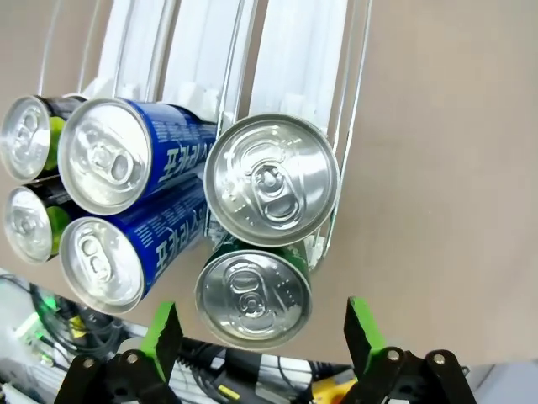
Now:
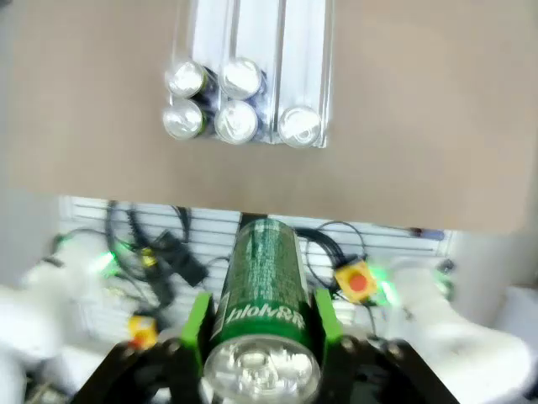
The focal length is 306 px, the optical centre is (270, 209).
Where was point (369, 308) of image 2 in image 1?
out of view
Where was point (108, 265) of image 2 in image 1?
[34, 326]
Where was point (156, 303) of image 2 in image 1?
hidden
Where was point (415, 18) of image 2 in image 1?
[501, 34]
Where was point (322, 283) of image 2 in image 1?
[295, 388]
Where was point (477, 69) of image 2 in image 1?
out of view
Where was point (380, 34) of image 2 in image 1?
[445, 52]
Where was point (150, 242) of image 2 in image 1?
[79, 312]
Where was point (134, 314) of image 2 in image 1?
hidden
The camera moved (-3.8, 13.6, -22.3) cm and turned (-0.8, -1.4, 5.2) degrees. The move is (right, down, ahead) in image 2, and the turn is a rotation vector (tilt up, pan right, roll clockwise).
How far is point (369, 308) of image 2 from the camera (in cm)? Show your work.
In image 1: out of view, so can't triangulate
Depth by eye ~ 69.7 cm
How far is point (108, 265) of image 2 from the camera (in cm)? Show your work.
In image 1: (34, 326)
Lens distortion: too large to triangulate
Depth by eye ~ 69.0 cm
